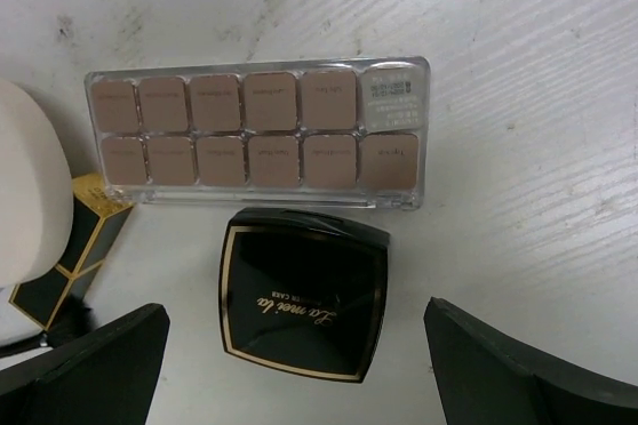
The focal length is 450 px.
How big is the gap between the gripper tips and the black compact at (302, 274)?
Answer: The distance from the fingertips to the black compact at (302, 274) is 1 inch.
